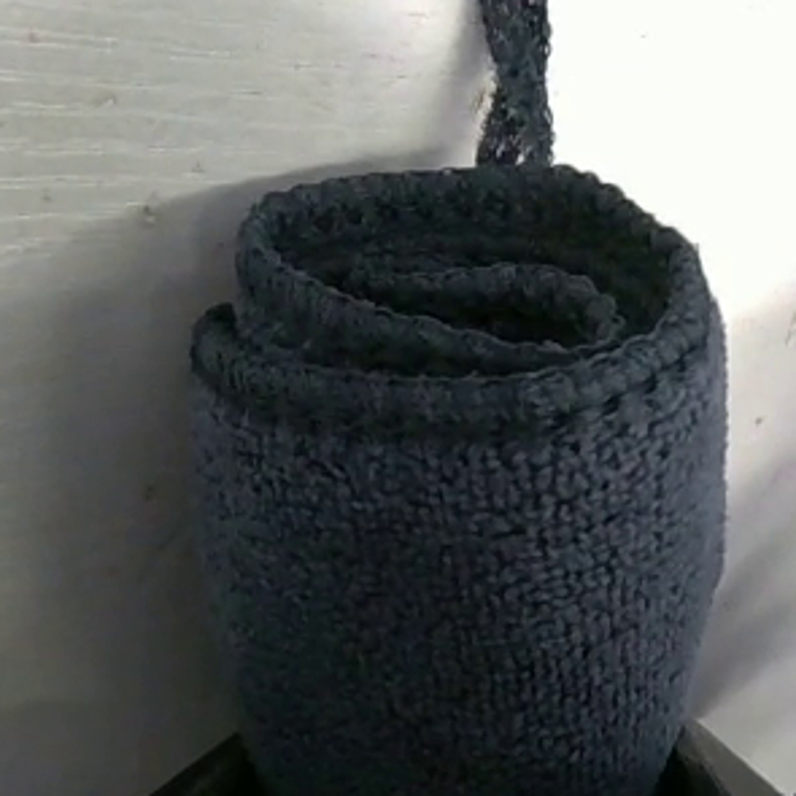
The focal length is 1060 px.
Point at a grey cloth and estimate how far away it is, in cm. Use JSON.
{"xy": [457, 398], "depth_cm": 8.4}
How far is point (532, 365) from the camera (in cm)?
8.9
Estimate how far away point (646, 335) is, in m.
0.095
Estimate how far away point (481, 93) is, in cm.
12.6
